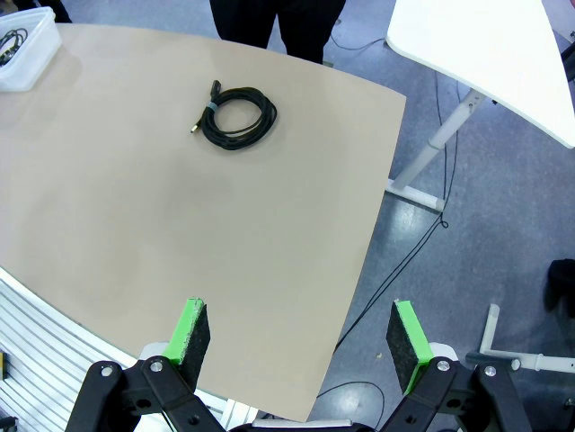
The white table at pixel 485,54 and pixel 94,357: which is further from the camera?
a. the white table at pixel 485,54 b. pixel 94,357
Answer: a
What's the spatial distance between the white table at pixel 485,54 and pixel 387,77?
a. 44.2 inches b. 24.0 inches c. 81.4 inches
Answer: a
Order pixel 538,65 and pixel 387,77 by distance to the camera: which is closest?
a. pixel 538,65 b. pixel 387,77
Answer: a
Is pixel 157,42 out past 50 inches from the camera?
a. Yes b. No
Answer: b
